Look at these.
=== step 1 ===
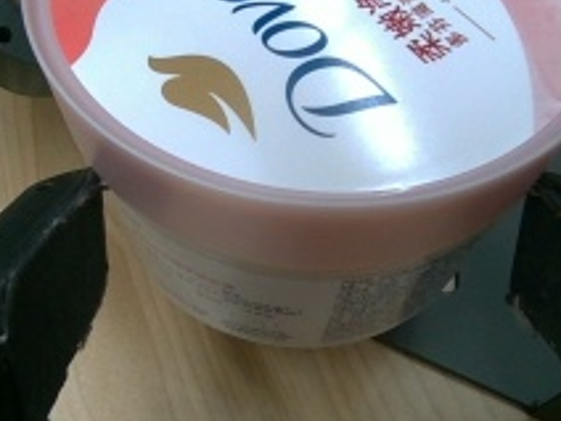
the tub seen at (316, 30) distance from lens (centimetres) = 7.4
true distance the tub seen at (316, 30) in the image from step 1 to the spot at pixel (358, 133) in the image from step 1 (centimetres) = 1.7
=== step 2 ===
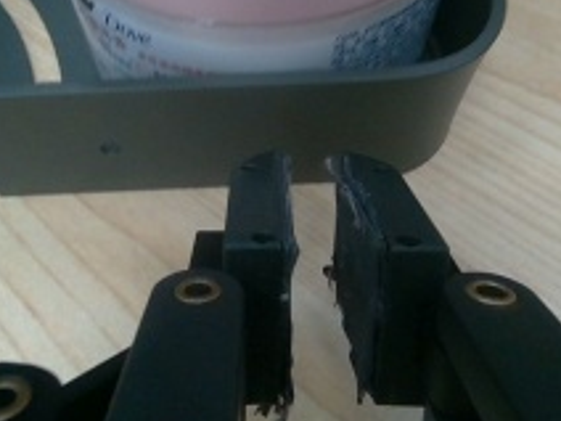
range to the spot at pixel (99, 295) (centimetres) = 13.3
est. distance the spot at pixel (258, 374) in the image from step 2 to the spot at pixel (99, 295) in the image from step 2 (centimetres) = 6.5
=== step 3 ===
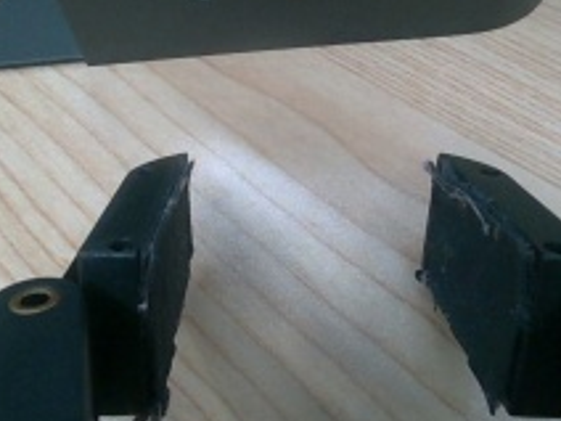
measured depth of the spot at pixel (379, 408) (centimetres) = 10.1
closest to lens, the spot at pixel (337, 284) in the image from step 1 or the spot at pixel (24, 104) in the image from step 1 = spot at pixel (337, 284) in the image from step 1
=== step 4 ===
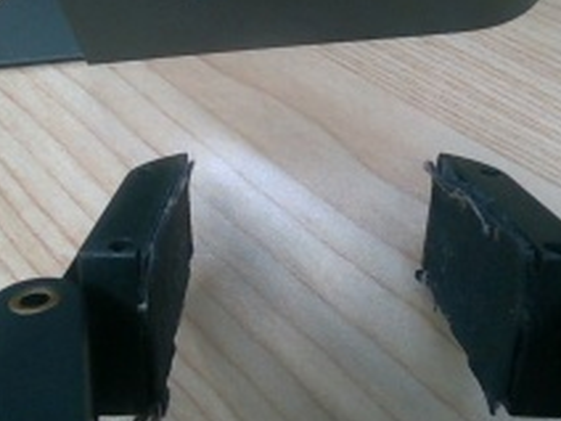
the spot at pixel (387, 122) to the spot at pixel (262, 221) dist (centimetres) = 3.6
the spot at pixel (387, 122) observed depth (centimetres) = 12.9
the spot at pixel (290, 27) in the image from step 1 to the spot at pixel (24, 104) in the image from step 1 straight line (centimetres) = 17.0
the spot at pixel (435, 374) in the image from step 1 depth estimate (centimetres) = 16.6
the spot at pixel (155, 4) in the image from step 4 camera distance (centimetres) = 12.5
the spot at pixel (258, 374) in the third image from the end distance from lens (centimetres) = 8.1
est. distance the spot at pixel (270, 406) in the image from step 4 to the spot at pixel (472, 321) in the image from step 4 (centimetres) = 4.0
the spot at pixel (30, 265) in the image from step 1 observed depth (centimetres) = 6.6
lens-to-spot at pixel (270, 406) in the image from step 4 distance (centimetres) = 10.2
